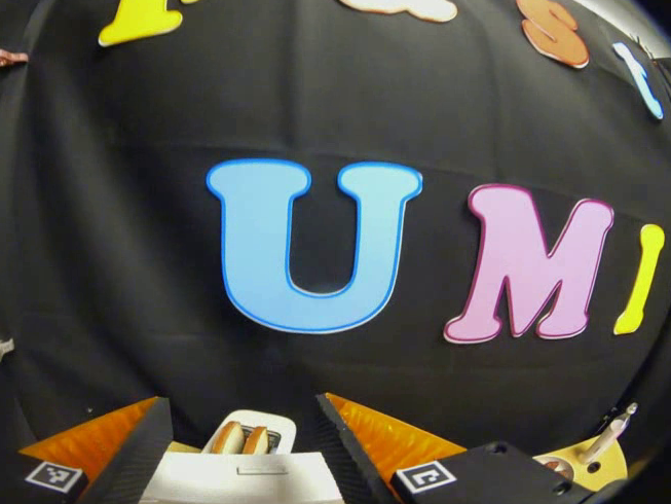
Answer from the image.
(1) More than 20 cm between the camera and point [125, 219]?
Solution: Yes.
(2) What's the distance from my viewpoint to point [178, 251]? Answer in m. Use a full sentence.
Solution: Looking through the camera, point [178, 251] is about 0.487 m away.
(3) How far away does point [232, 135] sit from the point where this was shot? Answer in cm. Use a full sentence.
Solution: The camera sees point [232, 135] at a depth of 46.7 cm.
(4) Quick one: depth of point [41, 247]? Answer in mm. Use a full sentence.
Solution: The camera sees point [41, 247] at a depth of 434 mm.
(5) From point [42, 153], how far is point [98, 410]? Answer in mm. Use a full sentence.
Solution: The segment joining point [42, 153] and point [98, 410] has a length of 636 mm.
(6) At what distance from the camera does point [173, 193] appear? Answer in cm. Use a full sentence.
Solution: The z-distance from the camera to point [173, 193] is 47.2 cm.
